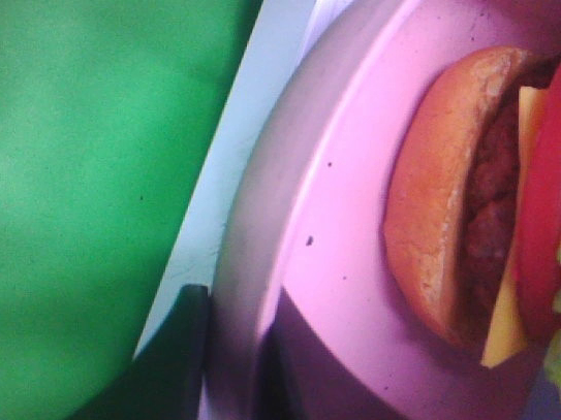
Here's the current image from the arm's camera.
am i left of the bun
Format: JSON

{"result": true}

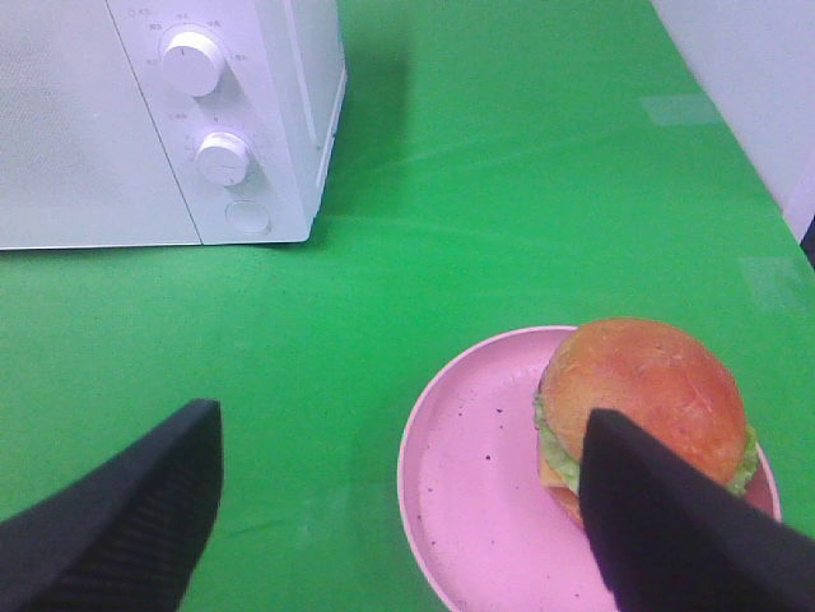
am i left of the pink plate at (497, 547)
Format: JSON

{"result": true}

